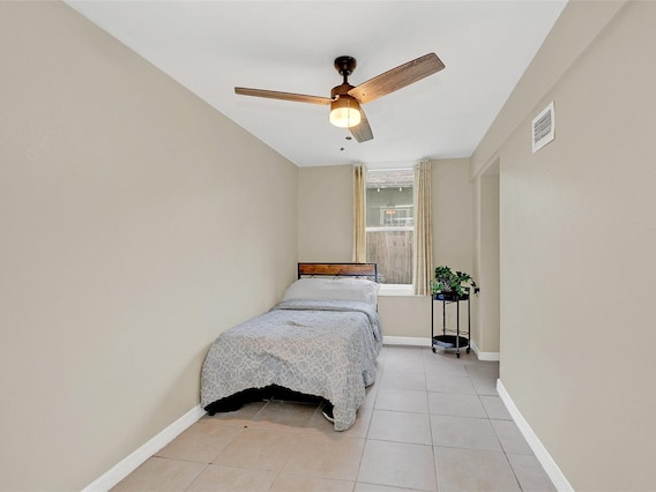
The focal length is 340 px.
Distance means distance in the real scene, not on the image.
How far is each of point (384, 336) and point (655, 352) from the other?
3679 mm

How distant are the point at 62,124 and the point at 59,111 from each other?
58 mm

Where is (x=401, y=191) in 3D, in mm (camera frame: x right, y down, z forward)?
(1078, -798, 4848)

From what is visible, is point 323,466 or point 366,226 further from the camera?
point 366,226

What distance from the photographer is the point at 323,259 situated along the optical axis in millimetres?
4900

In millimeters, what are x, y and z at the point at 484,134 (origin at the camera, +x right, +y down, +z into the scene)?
(1657, -1175, 3476)

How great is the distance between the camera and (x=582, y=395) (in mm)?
1532

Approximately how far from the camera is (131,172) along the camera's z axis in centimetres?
206

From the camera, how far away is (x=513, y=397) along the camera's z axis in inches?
103

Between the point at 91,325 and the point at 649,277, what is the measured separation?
2464 mm

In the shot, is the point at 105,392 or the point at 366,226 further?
the point at 366,226

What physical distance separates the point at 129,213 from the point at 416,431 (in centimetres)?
242

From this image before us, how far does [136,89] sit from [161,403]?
79.6 inches

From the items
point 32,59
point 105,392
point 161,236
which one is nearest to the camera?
point 32,59

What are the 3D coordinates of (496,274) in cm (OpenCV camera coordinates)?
(201, 34, 391)

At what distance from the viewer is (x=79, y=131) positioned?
176 cm

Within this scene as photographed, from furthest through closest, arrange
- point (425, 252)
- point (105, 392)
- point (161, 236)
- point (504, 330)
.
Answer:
point (425, 252), point (504, 330), point (161, 236), point (105, 392)

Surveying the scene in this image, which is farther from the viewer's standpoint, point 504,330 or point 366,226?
point 366,226

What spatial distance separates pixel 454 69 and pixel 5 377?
9.55 feet

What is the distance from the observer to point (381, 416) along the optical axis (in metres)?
2.66

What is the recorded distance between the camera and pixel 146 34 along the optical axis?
1913 mm

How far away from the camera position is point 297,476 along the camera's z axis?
1976 millimetres

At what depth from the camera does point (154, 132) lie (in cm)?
224
